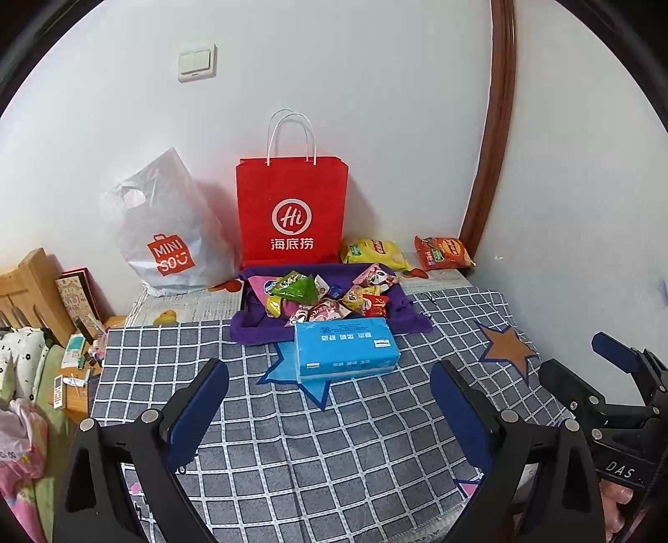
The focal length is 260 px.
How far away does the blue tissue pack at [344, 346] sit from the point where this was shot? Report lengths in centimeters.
37.6 cm
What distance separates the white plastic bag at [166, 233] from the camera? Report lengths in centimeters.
43.0 cm
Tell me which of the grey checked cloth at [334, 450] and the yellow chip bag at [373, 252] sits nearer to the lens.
the grey checked cloth
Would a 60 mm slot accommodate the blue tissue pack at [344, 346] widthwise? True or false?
false
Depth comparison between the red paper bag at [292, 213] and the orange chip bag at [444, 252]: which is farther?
the orange chip bag
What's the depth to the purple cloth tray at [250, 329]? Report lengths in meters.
0.415 m
